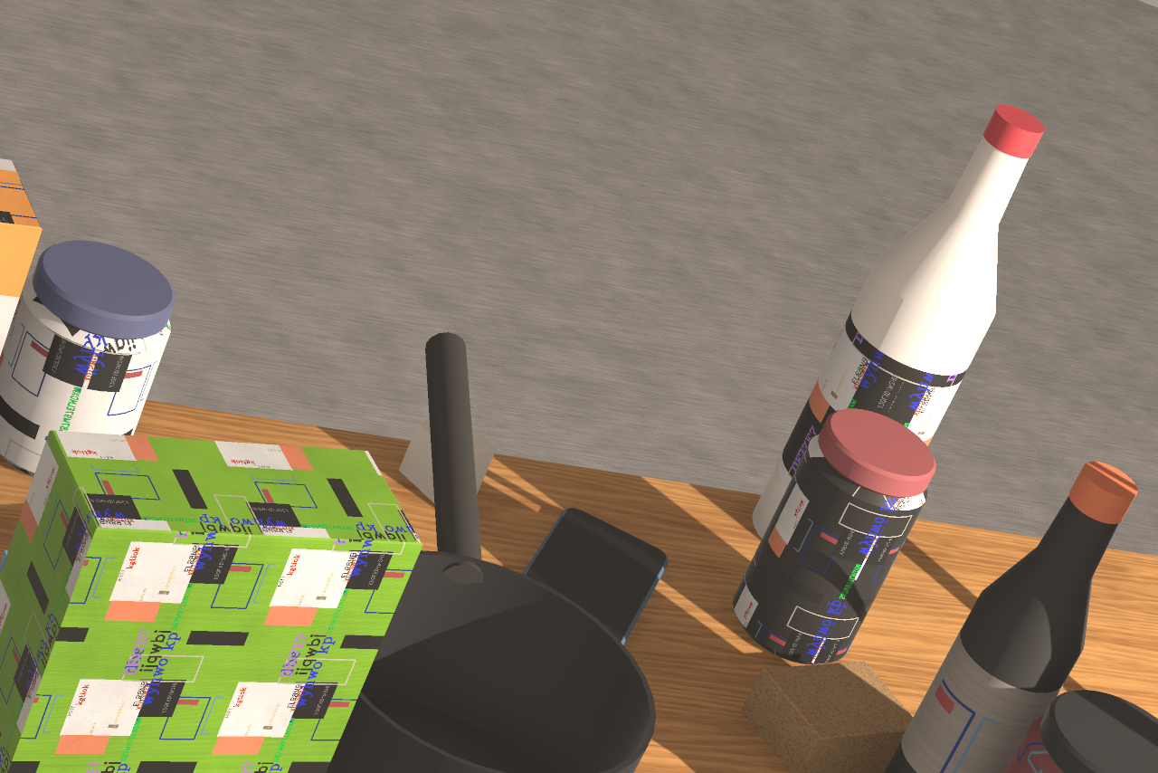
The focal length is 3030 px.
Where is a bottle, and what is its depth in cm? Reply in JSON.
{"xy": [919, 308], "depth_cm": 172.7}
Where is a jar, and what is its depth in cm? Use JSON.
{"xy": [834, 537], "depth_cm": 167.4}
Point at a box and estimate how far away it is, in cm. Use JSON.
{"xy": [827, 717], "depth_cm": 162.5}
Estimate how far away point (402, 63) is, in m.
3.736
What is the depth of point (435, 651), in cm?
152.9
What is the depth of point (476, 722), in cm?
154.7
